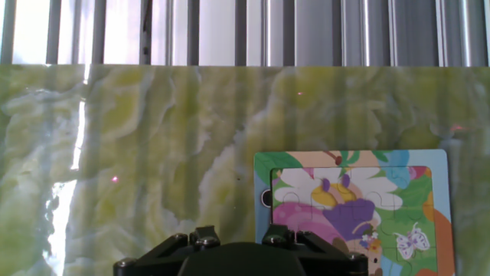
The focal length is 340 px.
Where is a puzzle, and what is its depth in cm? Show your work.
Pixel: (354, 211)
Edge pixels: (256, 215), (448, 212)
Size in the image = √((448 − 256)² + (215 − 212)²) = 192 px
Actual size ≈ 14.5 cm
Depth = focal length × actual size / size in the image = 340 × 14.5 / 192 = 25.7 cm
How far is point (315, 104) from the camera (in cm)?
27.8
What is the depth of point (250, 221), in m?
0.270
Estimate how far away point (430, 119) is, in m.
0.272
